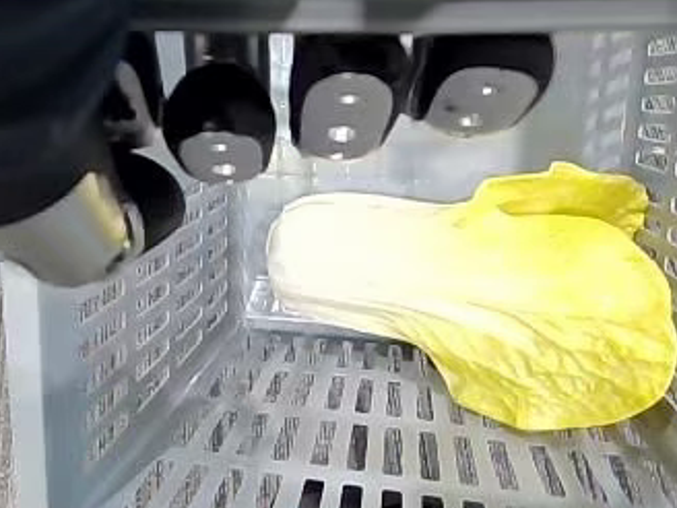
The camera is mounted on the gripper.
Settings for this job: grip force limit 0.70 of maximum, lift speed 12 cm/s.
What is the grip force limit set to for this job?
The grip force limit is set to 0.70 of maximum.
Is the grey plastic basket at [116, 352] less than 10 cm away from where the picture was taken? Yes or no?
No
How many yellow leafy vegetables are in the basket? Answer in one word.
One
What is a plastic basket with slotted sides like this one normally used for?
It is normally used for holding, storing or carrying things.
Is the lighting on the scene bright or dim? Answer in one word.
Bright
